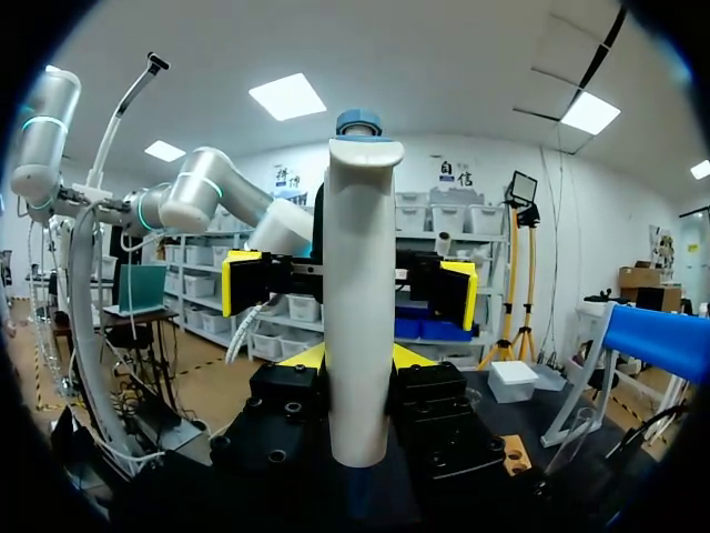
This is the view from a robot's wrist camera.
**What's the camera's distance to the point at (546, 156)? Reply in plain English.**
Depth: 1.94m.

**I want to know how far the point at (499, 308) is from the point at (234, 79). Reply in plain English.**
That's roughly 3.34m.

**Taking the point at (495, 298) as the closer one, how much farther is the point at (302, 198)? Reply in plain English.**
Roughly 0.68m.

**Report the depth value at the point at (499, 308). Reply in plain English.**
Looks like 1.96m.

